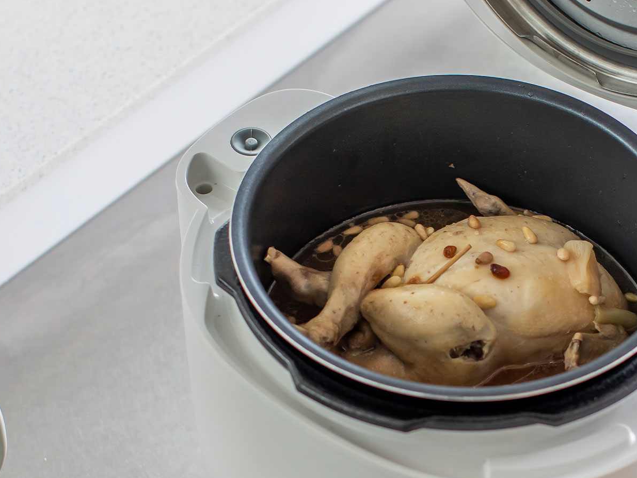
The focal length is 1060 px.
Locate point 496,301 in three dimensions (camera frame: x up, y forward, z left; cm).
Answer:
(-5, 77, -13)

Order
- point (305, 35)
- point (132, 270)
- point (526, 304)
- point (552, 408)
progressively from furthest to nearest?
point (305, 35) → point (132, 270) → point (526, 304) → point (552, 408)

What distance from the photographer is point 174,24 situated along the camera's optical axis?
4.15 feet

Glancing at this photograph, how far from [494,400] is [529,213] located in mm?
302

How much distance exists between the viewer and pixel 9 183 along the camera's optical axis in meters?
1.09

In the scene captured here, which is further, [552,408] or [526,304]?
[526,304]

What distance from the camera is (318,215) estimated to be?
2.94 feet

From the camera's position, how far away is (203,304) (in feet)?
2.42

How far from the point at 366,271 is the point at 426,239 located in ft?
0.22

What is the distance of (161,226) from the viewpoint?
1.23m

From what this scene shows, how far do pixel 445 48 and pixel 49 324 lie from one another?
642 mm

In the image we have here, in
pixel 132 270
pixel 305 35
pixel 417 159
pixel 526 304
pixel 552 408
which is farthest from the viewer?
pixel 305 35

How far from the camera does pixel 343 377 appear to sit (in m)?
0.65

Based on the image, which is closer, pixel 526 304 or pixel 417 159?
pixel 526 304

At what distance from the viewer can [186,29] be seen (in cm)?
126

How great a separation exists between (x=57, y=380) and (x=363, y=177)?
40cm

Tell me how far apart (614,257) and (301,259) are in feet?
0.85

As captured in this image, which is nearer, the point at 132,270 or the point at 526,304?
the point at 526,304

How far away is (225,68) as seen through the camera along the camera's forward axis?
131cm

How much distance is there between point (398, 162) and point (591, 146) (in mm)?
163

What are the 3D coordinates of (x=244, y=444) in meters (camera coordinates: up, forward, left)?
(-0.14, 0.72, 0.05)

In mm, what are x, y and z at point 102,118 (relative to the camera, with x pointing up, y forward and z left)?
(127, 1158, 231)

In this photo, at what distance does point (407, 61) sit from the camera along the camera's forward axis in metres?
1.41
